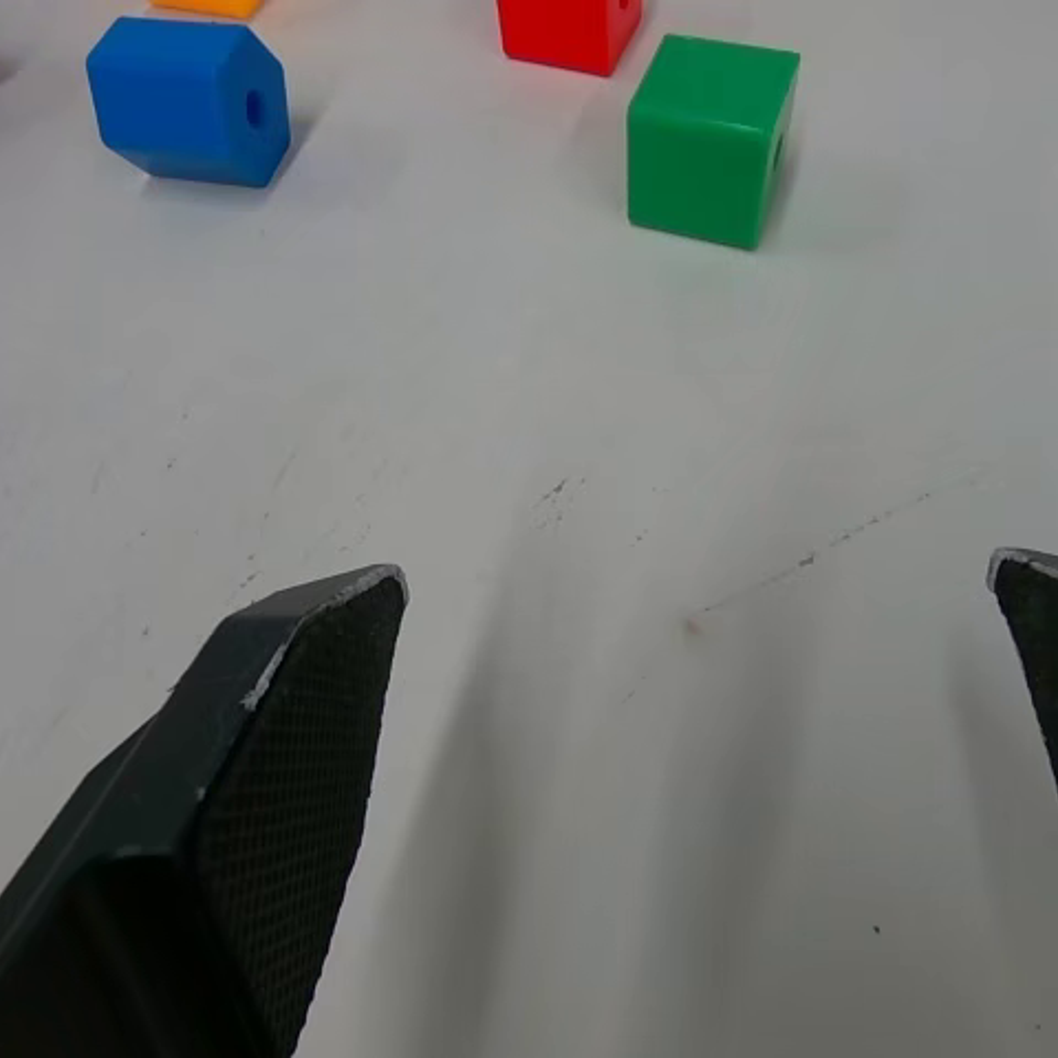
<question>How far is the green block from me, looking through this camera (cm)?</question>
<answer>16.5</answer>
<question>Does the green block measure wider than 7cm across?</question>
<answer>no</answer>
